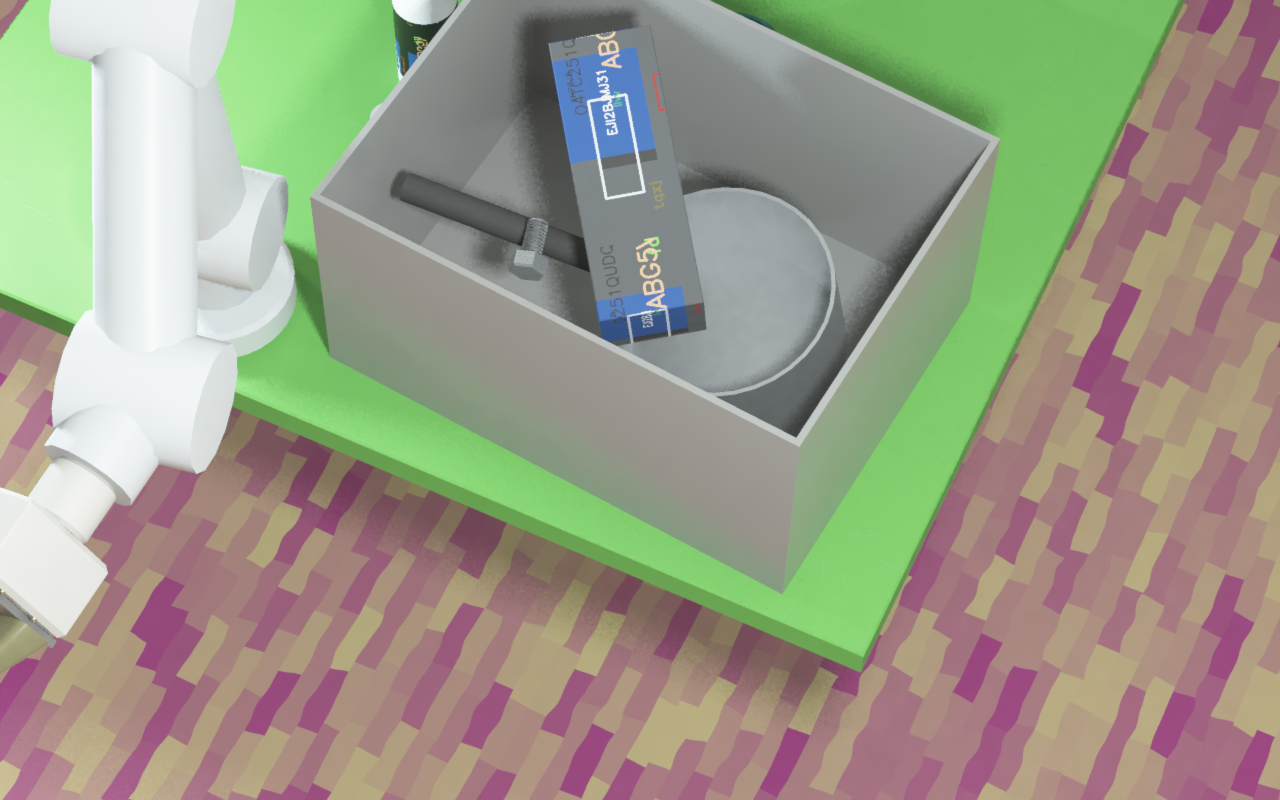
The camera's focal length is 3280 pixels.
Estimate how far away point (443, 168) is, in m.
2.55
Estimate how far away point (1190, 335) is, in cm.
337.2
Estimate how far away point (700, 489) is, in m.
2.37
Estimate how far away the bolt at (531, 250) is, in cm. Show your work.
True span ≈ 4.6 cm
Endpoints: (524, 279), (539, 219)
Span in the image = √((539 - 524)² + (279 - 219)²) = 62 px
Distance from the camera = focal length · true span / span in the image = 3280 · 4.6 / 62 = 243.4 cm
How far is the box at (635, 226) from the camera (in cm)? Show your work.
True span ≈ 22.6 cm
Endpoints: (601, 34), (656, 338)
Span in the image = √((656 - 601)² + (338 - 34)²) = 309 px
Distance from the camera = focal length · true span / span in the image = 3280 · 22.6 / 309 = 239.9 cm
